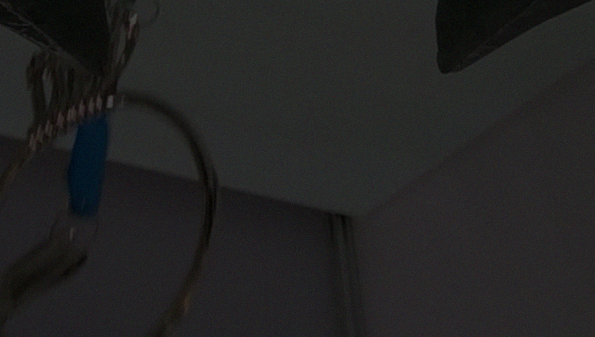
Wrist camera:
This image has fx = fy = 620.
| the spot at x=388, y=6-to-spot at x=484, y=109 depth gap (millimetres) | 156 |
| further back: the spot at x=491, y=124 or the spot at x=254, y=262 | spot at x=254, y=262 |
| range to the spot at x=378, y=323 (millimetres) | 896 |
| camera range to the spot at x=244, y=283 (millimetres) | 876 |
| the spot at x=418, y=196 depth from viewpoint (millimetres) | 877 |
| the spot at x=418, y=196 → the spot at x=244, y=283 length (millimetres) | 274 |
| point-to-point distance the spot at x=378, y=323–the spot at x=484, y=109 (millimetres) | 347 |
